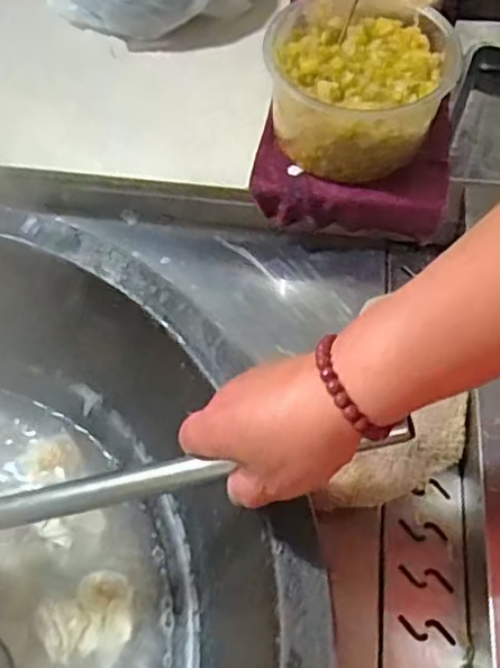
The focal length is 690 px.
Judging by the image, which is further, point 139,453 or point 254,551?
point 139,453

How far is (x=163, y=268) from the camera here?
61.6cm

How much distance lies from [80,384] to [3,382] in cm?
7.6

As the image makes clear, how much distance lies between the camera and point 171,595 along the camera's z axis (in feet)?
1.794

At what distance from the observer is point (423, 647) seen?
468mm

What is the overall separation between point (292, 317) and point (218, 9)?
332 millimetres

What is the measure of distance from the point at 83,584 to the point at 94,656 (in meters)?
0.054

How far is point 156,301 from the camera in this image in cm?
53.1

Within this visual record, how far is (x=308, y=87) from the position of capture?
0.560 metres

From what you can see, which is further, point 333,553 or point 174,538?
point 174,538

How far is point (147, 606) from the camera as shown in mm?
550

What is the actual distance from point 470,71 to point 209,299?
3.328ft

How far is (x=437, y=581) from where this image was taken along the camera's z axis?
49.0 centimetres

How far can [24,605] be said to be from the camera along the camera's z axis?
1.853 ft

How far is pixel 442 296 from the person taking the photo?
0.328m

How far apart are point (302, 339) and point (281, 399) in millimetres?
232

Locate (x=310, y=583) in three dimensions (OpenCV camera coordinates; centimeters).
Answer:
(3.7, 15.1, 42.7)

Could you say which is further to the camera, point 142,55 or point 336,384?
point 142,55

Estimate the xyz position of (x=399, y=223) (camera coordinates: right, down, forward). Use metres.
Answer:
(0.128, -0.095, 0.588)

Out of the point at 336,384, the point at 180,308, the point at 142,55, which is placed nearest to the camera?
the point at 336,384

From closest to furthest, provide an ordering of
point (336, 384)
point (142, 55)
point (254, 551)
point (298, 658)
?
point (336, 384), point (298, 658), point (254, 551), point (142, 55)

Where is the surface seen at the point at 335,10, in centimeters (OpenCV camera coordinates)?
(7.4, -28.0, 58.7)

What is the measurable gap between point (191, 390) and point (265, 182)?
0.632ft
